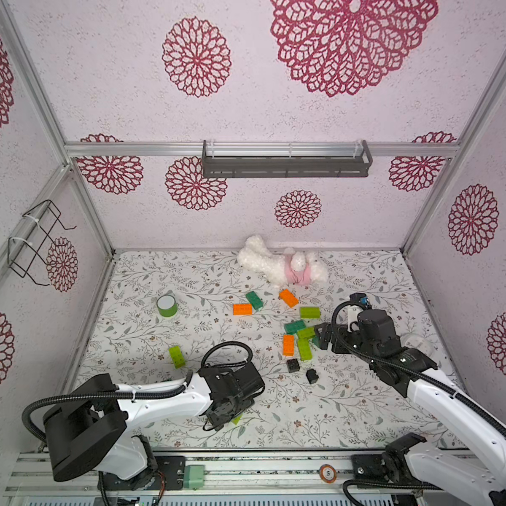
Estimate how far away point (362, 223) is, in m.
1.20
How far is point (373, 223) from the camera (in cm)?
119.7
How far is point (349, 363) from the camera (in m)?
0.94
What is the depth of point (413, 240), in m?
1.21
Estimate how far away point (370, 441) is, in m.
0.81
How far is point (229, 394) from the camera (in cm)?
60.6
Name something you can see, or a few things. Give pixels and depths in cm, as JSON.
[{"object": "white pink plush toy", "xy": [288, 267], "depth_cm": 104.7}]
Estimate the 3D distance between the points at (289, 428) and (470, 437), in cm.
44.5
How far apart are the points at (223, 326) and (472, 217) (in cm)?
82.6
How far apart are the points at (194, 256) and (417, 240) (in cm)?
86.5
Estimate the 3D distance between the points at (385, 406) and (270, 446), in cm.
33.5
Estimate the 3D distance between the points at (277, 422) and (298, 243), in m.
0.70
